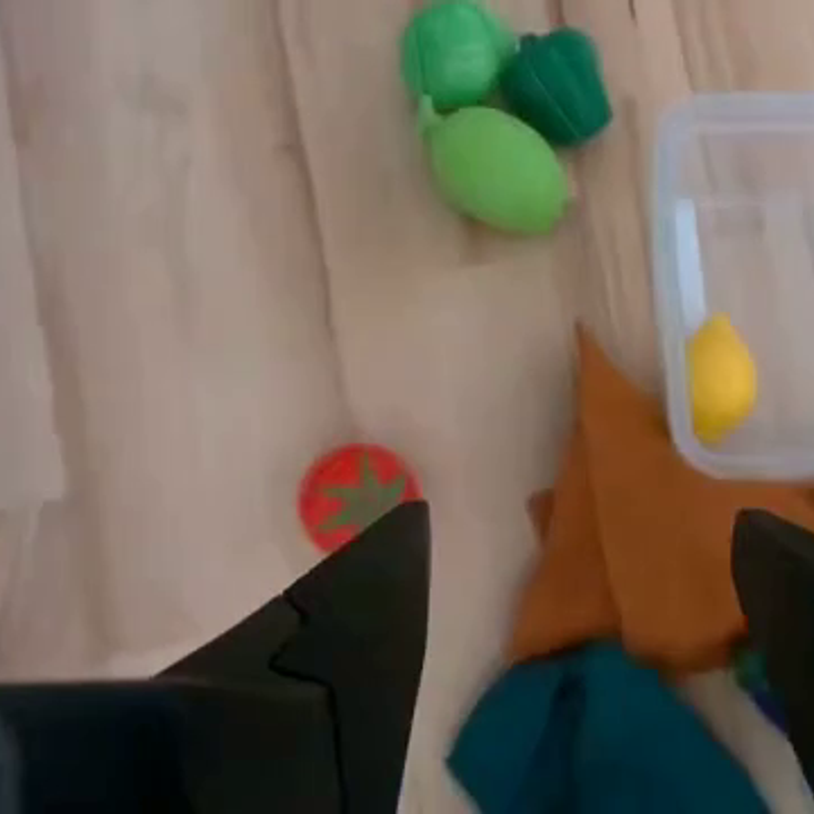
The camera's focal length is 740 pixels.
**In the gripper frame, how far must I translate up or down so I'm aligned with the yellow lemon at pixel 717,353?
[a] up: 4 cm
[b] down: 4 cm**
[b] down: 4 cm

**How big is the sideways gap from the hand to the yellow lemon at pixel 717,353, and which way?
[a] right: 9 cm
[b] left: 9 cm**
[a] right: 9 cm

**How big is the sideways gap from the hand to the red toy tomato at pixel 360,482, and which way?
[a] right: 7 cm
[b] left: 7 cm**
[b] left: 7 cm

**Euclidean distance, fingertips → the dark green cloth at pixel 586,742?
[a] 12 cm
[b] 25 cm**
[b] 25 cm

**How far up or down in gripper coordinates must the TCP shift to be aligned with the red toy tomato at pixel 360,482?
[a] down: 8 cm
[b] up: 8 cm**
[a] down: 8 cm

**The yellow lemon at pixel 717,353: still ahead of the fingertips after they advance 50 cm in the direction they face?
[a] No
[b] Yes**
[a] No

